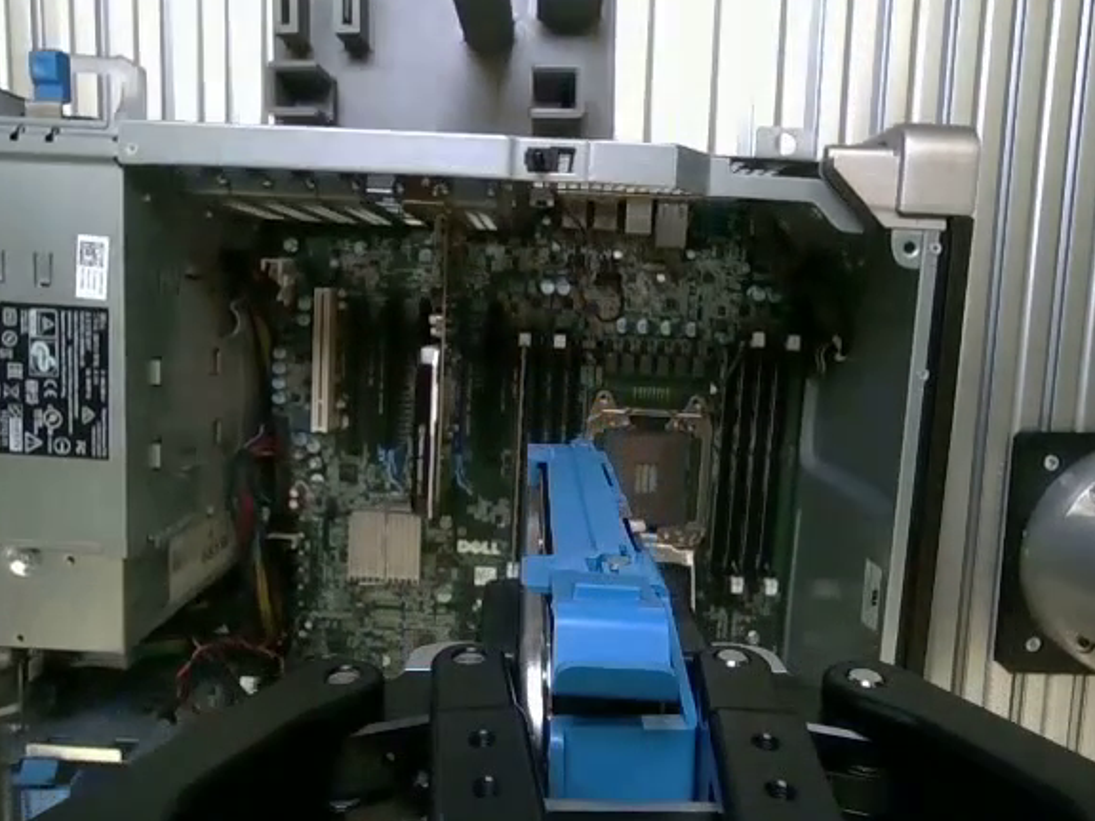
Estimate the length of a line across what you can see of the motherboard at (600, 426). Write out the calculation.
True span: about 31.1 cm
Opposite edges: (281, 446), (796, 415)
Span in the image = sqrt((796 - 281)^2 + (446 - 415)^2) = 516 px
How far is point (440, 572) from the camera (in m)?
0.467
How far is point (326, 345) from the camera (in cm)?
44.1
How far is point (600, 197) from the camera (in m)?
0.417
